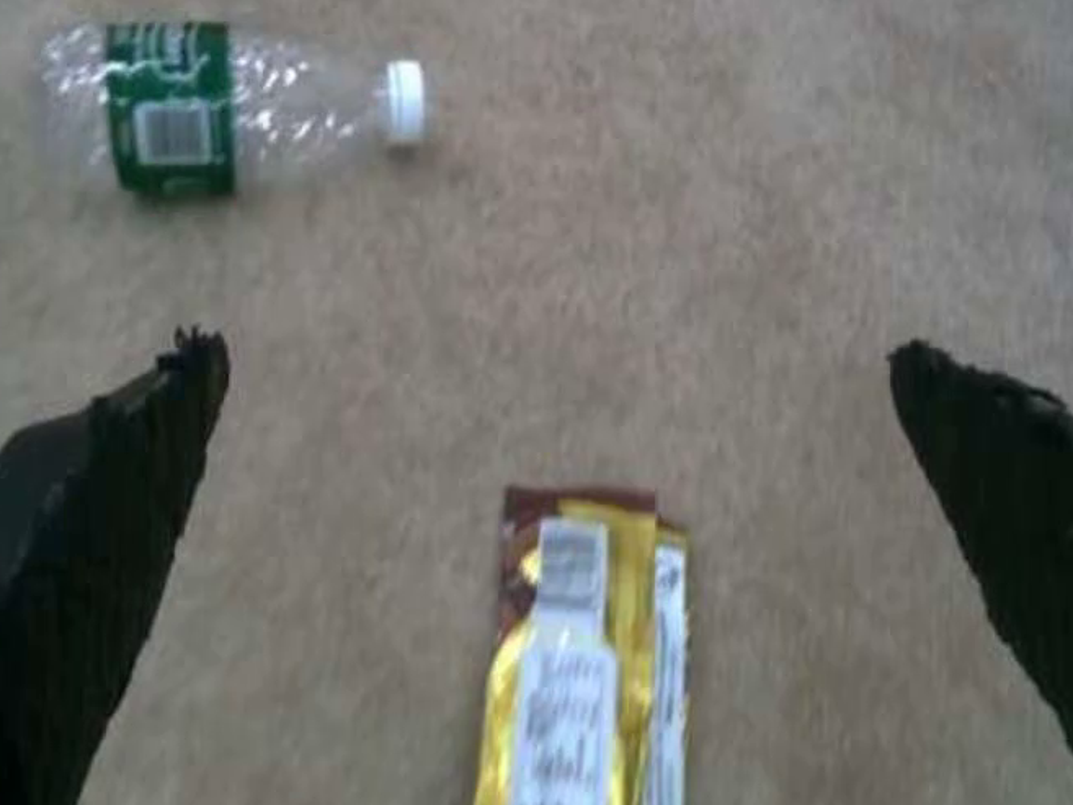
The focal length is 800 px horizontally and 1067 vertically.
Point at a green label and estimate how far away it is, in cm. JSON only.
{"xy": [169, 69], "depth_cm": 36.0}
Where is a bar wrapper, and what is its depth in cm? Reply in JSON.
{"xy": [565, 747], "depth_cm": 26.7}
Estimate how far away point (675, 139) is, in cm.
45.6
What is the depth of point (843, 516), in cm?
33.3
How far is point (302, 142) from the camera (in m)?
0.399
